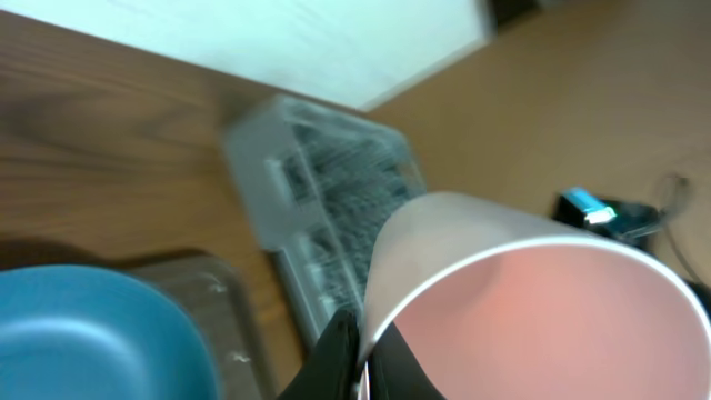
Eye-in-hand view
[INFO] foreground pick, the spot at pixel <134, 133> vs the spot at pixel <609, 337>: The spot at pixel <609, 337>.
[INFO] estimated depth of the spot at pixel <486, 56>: 0.869 m.
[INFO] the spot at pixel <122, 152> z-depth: 0.345 m.
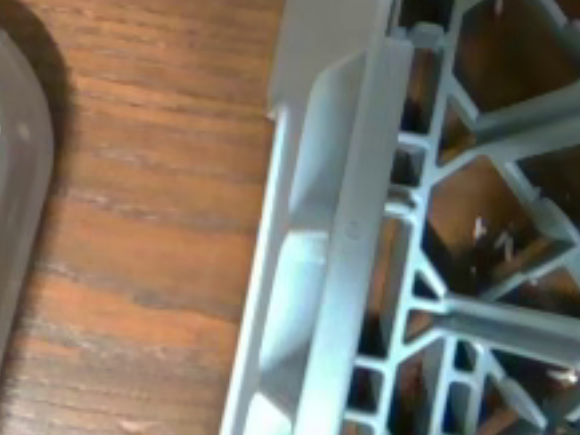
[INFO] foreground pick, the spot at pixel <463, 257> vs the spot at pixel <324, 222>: The spot at pixel <324, 222>.
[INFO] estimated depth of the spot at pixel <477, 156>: 0.271 m.
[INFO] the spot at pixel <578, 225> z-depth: 0.293 m.
